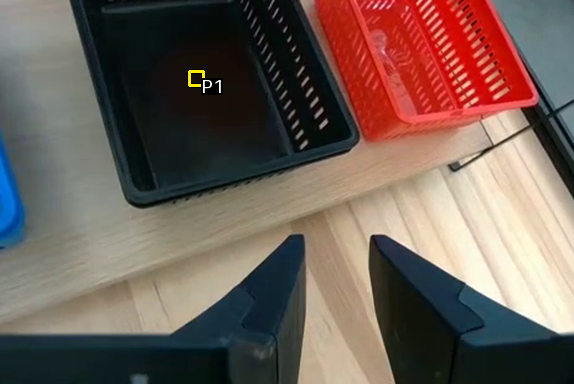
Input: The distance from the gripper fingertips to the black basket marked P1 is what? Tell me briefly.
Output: I estimate 184 mm.
